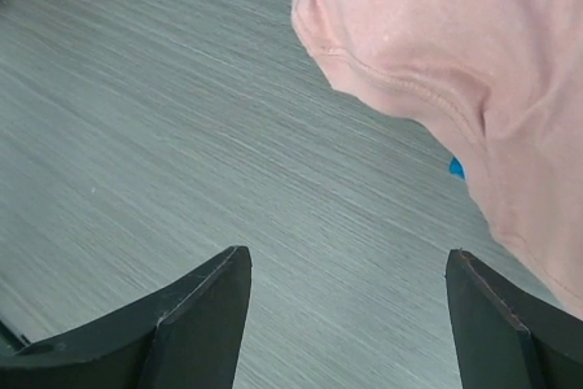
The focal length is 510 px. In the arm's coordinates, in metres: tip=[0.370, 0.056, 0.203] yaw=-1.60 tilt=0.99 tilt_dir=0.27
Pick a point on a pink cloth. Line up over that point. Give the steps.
Pink cloth: pixel (570, 34)
Where the gripper would land: (472, 244)
Gap right in the picture ≈ 0.061 m
Gap up in the picture ≈ 0.096 m
Picture right, in the arm's axes = (cos(yaw), sin(yaw)) = (cos(-1.60), sin(-1.60)) = (-0.029, -1.000)
Picture up, in the arm's axes = (-sin(yaw), cos(yaw)) = (1.000, -0.029)
Move = gap right × picture right + gap up × picture up = 0.061 × (-0.029, -1.000) + 0.096 × (1.000, -0.029) = (0.094, -0.064) m
New position = tip + move = (0.370, 0.056) + (0.094, -0.064) = (0.464, -0.008) m
Distance to move = √(0.094² + (-0.064)²) = 0.114 m
Lined up to begin with (within 0.02 m)? 0.114 ≥ 0.02, so no
